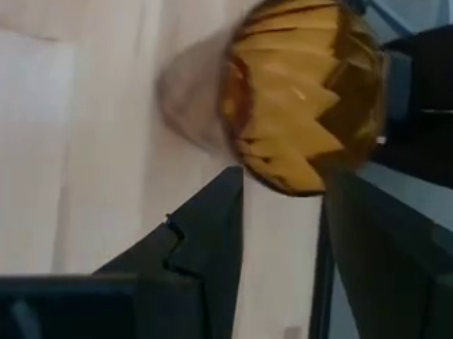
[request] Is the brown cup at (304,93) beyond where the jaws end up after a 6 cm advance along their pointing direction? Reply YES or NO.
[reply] YES.
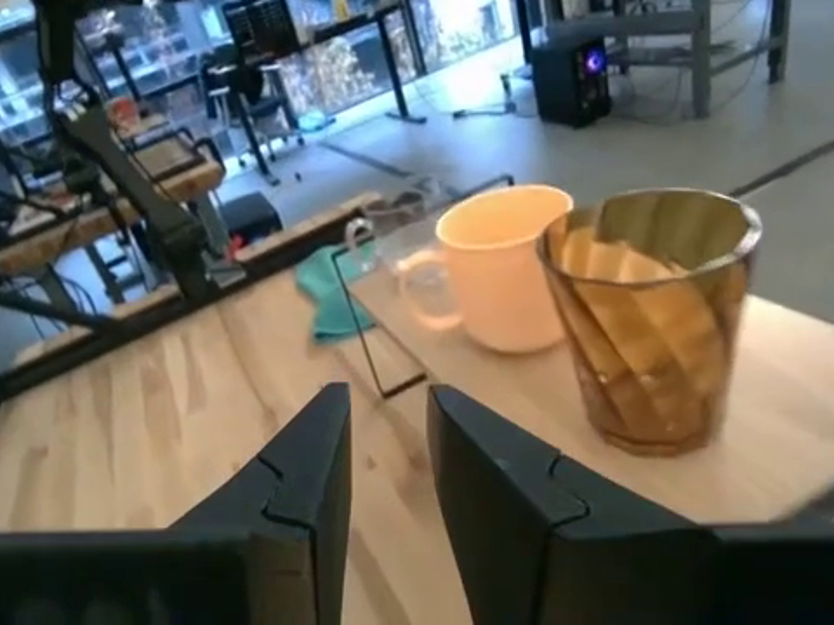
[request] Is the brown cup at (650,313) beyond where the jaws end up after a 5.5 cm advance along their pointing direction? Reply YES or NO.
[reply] YES.
